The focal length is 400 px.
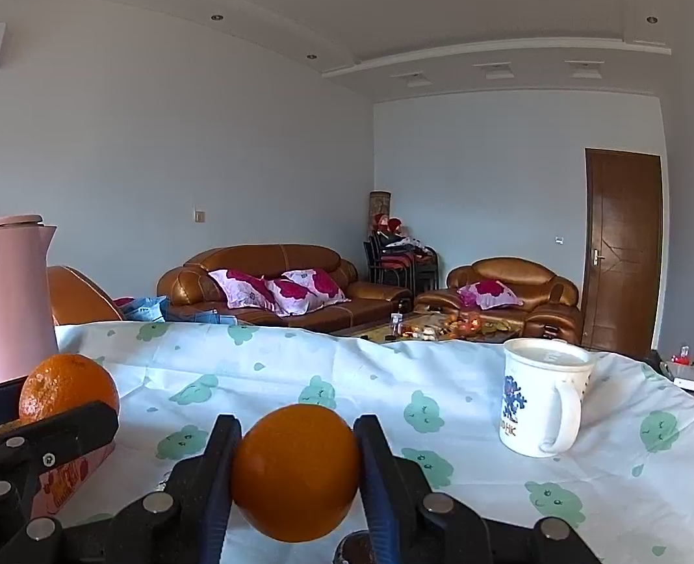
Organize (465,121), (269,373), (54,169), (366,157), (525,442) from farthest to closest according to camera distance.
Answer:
(366,157) → (465,121) → (54,169) → (269,373) → (525,442)

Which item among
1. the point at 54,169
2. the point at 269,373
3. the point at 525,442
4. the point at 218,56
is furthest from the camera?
the point at 218,56

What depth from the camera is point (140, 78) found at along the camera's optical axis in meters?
2.419

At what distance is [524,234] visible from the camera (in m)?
3.966

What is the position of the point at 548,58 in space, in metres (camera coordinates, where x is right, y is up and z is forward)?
(1.971, 2.148, 3.007)

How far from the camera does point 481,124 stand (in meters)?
4.133

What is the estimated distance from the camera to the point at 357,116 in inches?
181.50

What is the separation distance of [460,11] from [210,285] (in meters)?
3.050

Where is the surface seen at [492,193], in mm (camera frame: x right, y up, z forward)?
(1611, 985, 4133)

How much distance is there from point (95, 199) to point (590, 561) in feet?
9.414

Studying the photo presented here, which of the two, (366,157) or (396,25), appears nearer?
(396,25)

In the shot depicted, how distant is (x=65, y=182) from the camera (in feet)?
6.795

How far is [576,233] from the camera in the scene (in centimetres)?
365.1

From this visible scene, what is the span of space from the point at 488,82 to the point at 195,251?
11.586ft

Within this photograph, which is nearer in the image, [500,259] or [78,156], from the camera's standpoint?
[78,156]

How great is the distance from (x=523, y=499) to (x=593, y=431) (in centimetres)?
14.8

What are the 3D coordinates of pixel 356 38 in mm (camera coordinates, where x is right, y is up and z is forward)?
(166, 2362, 3355)

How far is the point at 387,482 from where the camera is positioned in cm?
8.2

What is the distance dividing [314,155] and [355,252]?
1223mm

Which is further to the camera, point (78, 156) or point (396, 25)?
point (396, 25)

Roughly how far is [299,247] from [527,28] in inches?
118.44

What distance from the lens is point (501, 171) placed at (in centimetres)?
405.9

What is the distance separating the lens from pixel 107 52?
2.165m
